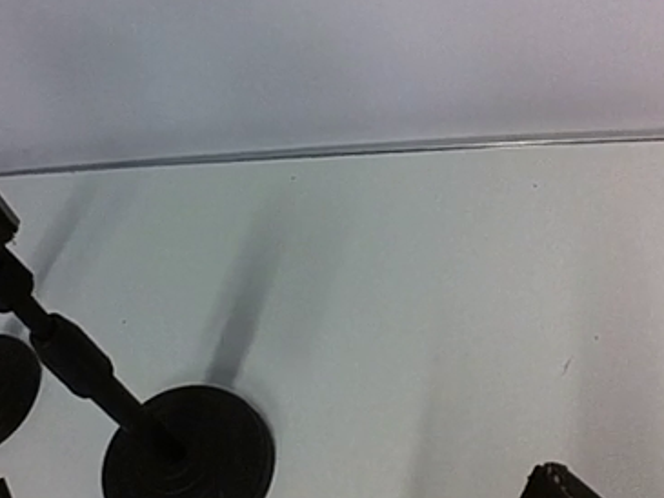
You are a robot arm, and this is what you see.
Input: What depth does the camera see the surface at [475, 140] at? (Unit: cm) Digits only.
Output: 50.4
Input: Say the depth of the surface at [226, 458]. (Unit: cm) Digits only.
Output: 34.0
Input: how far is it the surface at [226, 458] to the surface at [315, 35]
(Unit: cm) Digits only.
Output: 32.7
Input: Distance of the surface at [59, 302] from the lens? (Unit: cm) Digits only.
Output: 49.4
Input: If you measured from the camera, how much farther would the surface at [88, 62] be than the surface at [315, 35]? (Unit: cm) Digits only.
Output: 7.4
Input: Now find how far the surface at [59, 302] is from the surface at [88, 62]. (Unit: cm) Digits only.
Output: 23.6
